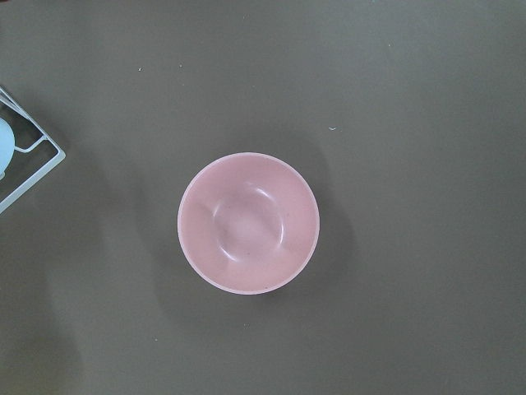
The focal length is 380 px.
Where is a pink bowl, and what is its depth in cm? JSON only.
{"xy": [249, 217], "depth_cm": 41.5}
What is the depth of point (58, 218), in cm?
40.6
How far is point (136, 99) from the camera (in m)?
0.434
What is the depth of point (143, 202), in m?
0.415
